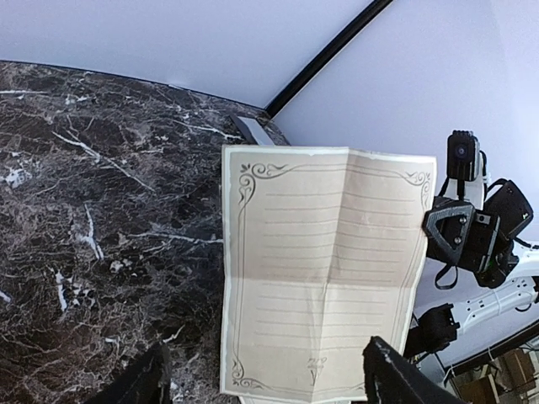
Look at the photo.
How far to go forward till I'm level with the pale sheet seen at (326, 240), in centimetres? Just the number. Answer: 12.7
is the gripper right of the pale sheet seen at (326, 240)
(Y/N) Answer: N.
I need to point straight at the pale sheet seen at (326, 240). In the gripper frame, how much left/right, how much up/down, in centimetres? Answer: right by 4.6 / down by 2.9
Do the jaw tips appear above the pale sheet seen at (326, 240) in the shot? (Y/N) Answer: N.
